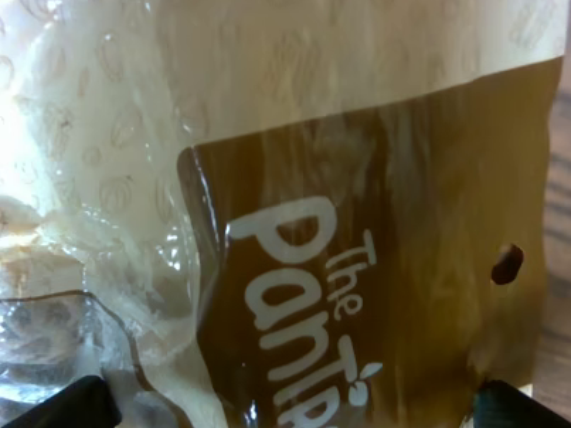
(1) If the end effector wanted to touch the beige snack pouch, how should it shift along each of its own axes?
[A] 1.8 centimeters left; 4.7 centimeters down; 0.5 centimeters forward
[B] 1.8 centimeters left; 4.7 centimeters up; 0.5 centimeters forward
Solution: B
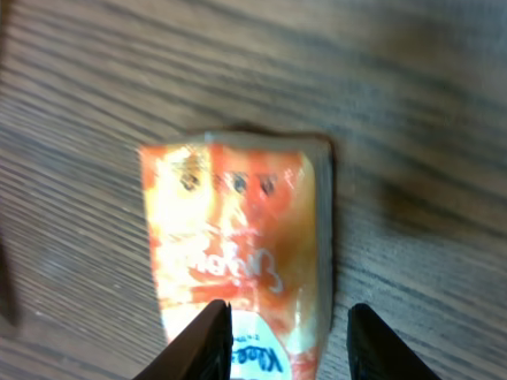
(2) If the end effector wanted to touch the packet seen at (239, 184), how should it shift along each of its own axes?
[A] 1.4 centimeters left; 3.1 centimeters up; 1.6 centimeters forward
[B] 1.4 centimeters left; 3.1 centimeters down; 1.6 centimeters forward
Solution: A
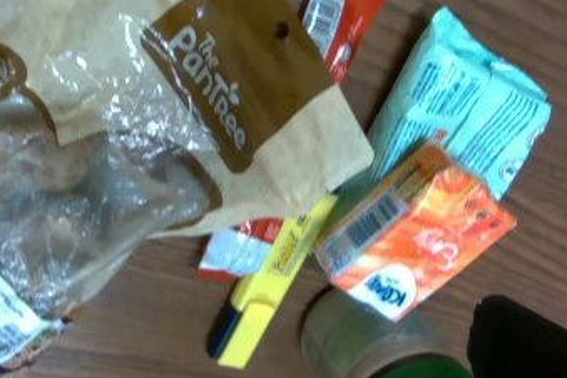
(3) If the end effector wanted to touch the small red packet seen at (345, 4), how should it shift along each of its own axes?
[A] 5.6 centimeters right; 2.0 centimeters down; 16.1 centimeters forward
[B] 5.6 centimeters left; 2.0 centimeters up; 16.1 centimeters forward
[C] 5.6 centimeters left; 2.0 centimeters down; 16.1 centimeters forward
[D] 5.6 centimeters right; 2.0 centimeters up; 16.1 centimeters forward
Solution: D
